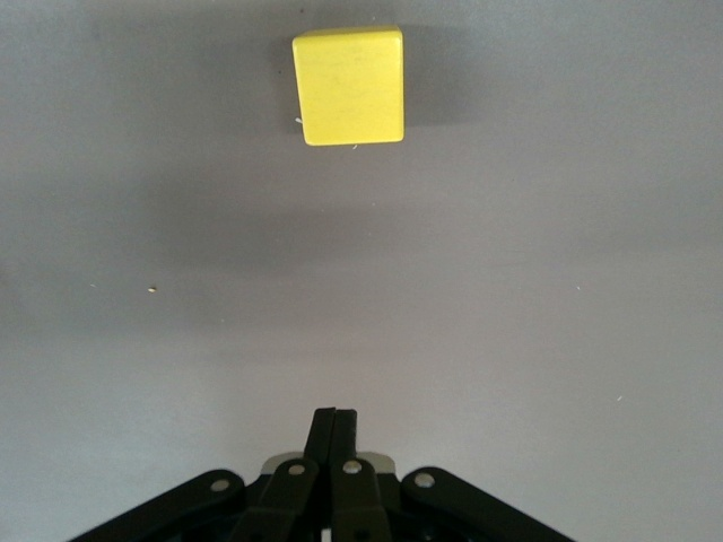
Prompt: How far is the block displaced sideways from the gripper fingers? Write numbers in words.
Response: right four millimetres

Prompt: if the hand moves 20 millimetres straight ahead, does it still fall short of the block
Response: yes

